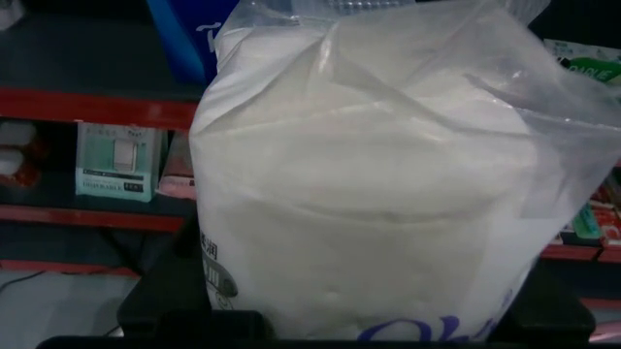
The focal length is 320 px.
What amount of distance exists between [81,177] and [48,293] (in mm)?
635

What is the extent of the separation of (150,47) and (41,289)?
1.12 meters

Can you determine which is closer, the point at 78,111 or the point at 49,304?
the point at 78,111

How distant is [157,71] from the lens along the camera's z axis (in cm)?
41.6

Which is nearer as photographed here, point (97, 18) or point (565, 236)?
point (97, 18)

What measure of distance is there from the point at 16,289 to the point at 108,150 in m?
0.78

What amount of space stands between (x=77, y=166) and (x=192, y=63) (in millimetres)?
559

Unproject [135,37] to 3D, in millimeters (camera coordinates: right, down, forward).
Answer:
(-244, -194, 443)

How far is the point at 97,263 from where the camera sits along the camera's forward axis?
107.6cm

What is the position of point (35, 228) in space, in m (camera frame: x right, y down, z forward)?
(-0.955, 0.184, 1.105)

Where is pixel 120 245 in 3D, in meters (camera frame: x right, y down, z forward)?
(-0.650, 0.243, 1.094)

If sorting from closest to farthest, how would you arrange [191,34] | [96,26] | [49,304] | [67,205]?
[191,34]
[96,26]
[67,205]
[49,304]

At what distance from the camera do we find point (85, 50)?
0.43 metres

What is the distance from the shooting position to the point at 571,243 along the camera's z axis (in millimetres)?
822

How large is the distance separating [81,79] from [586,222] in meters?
1.14

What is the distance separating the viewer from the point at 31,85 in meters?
0.39

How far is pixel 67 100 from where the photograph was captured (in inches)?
15.62

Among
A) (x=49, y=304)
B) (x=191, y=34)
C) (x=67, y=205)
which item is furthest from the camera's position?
(x=49, y=304)

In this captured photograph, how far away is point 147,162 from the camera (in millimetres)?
758

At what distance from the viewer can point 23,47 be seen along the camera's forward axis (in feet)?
1.39

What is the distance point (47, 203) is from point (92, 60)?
51.8 cm

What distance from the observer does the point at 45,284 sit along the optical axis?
110.3 centimetres

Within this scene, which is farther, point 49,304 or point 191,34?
point 49,304
